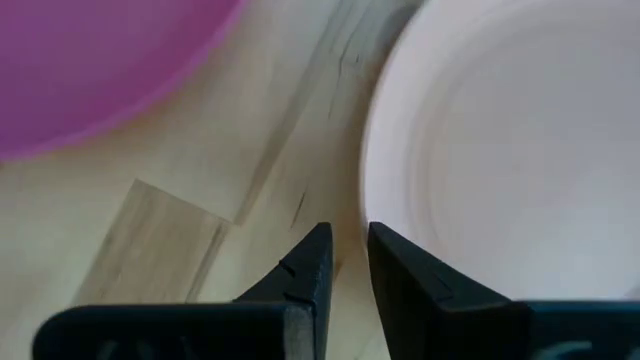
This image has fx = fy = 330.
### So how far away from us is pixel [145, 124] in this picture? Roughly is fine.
Approx. 5 in

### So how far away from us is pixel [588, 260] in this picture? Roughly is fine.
Approx. 6 in

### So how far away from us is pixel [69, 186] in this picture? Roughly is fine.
Approx. 5 in

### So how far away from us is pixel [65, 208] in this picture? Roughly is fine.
Approx. 5 in

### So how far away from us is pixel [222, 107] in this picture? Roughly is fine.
Approx. 5 in

